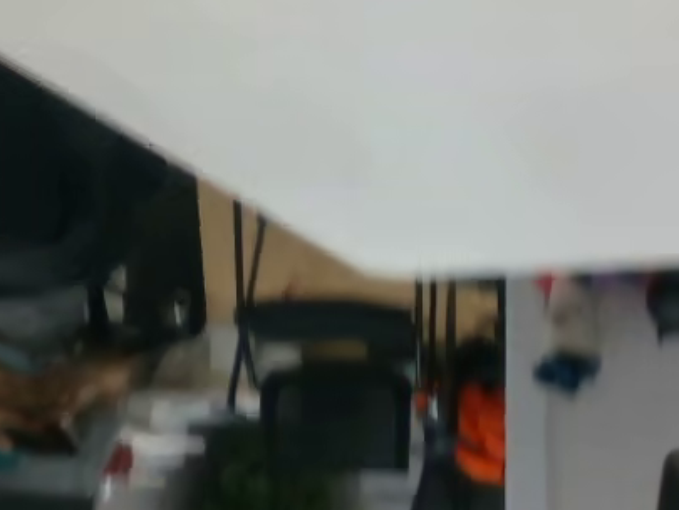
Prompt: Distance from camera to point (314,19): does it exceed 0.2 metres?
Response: yes

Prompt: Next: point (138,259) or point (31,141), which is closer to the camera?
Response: point (31,141)

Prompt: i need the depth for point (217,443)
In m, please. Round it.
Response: 3.10 metres

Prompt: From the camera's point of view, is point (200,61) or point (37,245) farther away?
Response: point (37,245)

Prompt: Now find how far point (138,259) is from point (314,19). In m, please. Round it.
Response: 1.23 metres

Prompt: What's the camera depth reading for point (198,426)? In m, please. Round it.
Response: 3.06 metres

